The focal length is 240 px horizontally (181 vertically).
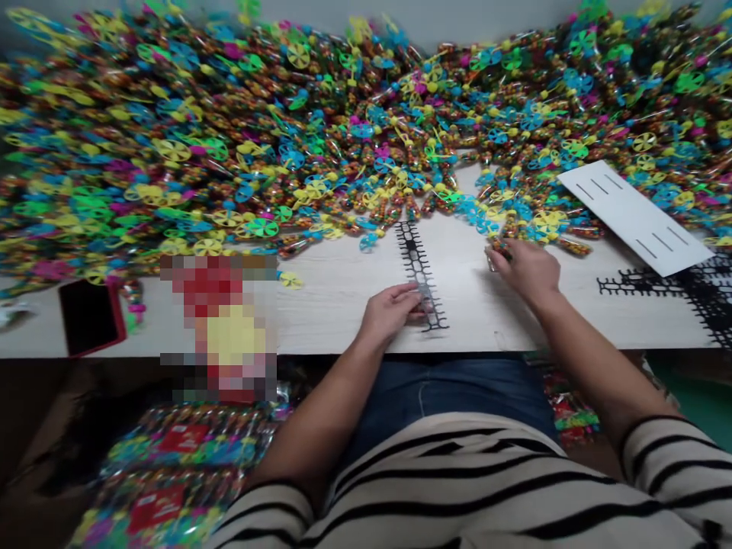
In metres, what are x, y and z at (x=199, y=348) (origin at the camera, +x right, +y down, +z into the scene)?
(-0.248, 0.152, 0.462)

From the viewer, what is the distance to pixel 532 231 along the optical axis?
0.389 metres

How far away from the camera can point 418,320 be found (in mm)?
351

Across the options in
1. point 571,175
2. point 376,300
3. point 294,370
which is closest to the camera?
point 376,300

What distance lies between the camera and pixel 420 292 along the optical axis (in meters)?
0.361

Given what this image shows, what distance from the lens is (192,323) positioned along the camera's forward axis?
1.502ft

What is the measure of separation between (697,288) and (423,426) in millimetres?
553

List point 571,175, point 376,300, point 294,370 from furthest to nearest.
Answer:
point 294,370
point 571,175
point 376,300

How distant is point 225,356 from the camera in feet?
1.530

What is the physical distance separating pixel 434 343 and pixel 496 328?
105 millimetres

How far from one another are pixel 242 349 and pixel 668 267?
2.439 ft

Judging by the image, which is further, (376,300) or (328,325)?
(328,325)

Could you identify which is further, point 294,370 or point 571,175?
point 294,370

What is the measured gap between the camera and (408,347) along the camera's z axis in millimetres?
375

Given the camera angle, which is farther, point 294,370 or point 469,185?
point 294,370

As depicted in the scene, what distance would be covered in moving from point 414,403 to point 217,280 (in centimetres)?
31.2

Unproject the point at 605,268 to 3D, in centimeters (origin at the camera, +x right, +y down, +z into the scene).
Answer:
(42.7, -1.5, 34.5)

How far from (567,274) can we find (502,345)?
0.677ft

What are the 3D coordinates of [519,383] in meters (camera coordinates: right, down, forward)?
(0.248, 0.239, 0.351)

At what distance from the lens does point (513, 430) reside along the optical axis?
0.263 m

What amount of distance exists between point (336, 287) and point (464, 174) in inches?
15.84

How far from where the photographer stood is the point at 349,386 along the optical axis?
0.966 feet

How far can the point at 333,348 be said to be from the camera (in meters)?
0.426
